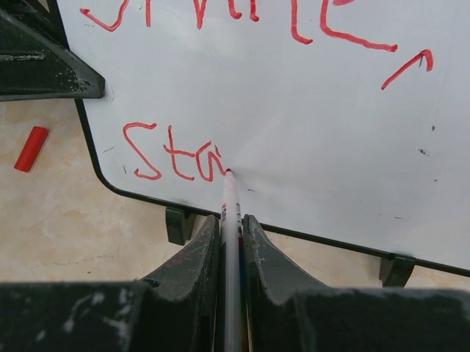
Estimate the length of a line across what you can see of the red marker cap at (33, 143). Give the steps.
Actual size ≈ 4.2 cm
Edges: (20, 170), (42, 127)
Size in pixels = √((42 − 20)² + (170 − 127)²) = 48 px
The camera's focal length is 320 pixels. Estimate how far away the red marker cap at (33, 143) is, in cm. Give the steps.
Distance from the camera = focal length × actual size ÷ size in pixels = 320 × 4.2 ÷ 48 = 28.0 cm
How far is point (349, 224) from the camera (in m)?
0.20
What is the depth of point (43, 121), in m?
0.29
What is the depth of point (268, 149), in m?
0.19
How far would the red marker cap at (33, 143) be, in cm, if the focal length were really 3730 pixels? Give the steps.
Distance from the camera = focal length × actual size ÷ size in pixels = 3730 × 4.2 ÷ 48 = 326.4 cm
